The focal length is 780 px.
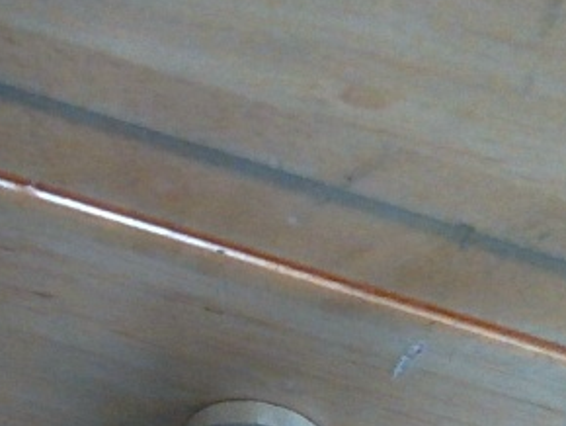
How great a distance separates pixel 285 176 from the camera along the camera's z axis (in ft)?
0.237

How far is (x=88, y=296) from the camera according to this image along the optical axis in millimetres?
83

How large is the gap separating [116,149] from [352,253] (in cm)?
2.5

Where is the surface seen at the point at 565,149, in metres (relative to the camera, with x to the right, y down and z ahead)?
(0.023, -0.005, 0.069)

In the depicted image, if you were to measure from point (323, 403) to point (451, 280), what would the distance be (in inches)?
0.96

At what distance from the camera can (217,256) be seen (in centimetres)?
7.9

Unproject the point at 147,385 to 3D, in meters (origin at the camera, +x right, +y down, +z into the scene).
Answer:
(-0.017, 0.021, 0.093)

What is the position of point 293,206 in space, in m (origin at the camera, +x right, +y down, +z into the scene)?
(0.001, -0.001, 0.074)

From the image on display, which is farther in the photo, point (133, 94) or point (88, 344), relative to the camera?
point (88, 344)

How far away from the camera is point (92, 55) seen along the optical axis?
0.065 m

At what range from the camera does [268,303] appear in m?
0.083

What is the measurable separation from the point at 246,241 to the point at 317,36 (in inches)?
0.86

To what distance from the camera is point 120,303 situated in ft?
0.274

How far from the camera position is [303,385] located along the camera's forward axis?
3.60 inches

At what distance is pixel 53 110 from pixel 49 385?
0.042 m

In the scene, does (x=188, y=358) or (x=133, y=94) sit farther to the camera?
(x=188, y=358)

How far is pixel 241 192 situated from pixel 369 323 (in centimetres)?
2.2

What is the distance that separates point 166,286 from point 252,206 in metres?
0.014

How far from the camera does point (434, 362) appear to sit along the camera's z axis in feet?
0.287

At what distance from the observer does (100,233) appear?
0.253 ft
